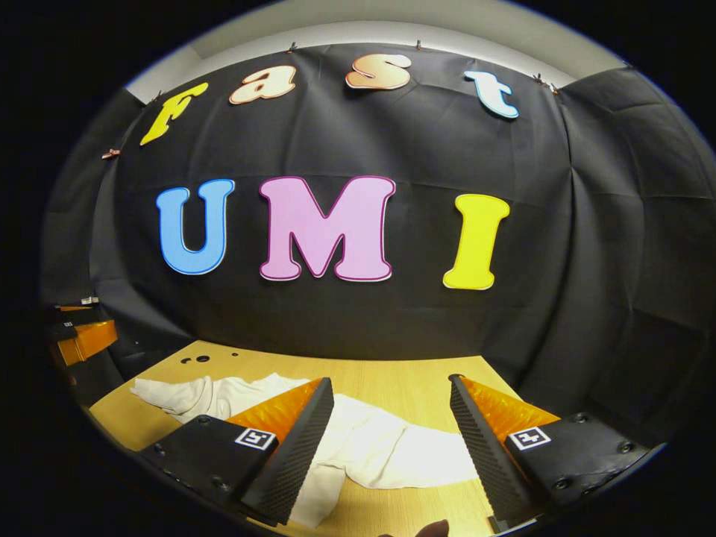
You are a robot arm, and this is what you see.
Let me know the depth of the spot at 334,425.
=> 388 millimetres
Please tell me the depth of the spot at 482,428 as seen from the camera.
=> 70 millimetres
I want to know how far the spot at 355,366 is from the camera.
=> 698 millimetres
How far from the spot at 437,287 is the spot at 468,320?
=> 176 millimetres
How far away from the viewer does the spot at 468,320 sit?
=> 689 millimetres
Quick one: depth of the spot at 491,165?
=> 589 millimetres
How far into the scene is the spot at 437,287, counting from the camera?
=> 667 millimetres
